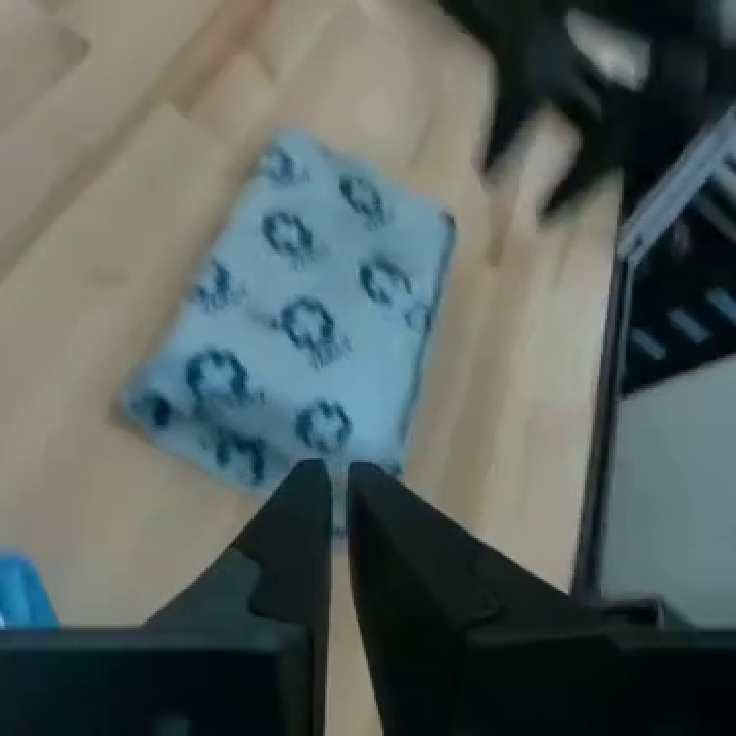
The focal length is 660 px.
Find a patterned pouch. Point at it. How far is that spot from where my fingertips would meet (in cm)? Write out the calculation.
Where the fingertips would meet: pixel (341, 490), depth ~ 11.0 cm
Patterned pouch: pixel (277, 385), depth ~ 28.8 cm
Ahead = object depth - fingertip depth = 28.8 - 11.0 = 17.8 cm
Right of the fingertips ~ -1.1 cm
Down from the fingertips ~ -1.4 cm
Distance = sqrt(ahead**2 + right**2 + down**2) = sqrt(17.8**2 + (-1.1)**2 + (-1.4)**2) = 17.9 cm
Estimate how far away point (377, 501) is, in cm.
8.8
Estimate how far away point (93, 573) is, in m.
0.261
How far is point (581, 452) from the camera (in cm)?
43.1
